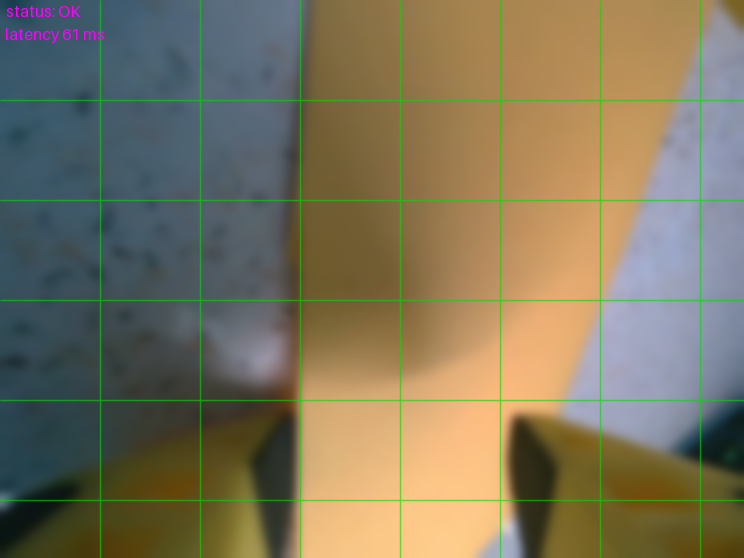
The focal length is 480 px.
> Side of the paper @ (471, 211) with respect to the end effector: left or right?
That's right.
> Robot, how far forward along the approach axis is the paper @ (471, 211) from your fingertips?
I'd say 2 centimetres.
